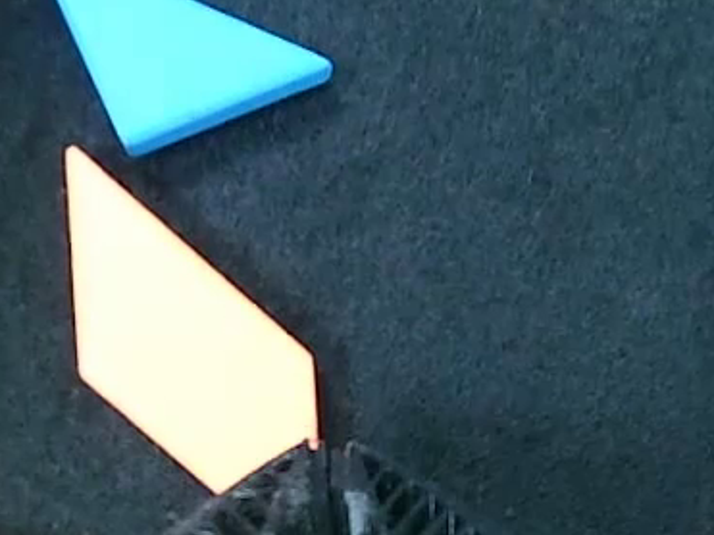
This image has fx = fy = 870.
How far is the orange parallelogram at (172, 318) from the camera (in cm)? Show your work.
Actual size: about 2.7 cm
Opposite edges: (104, 397), (216, 270)
Size in the image = sqrt((216 - 104)^2 + (397 - 270)^2) = 169 px
Distance = focal length * actual size / size in the image = 870 * 2.7 / 169 = 13.9 cm
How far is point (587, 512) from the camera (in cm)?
15.0
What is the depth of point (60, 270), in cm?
14.1
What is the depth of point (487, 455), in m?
0.148
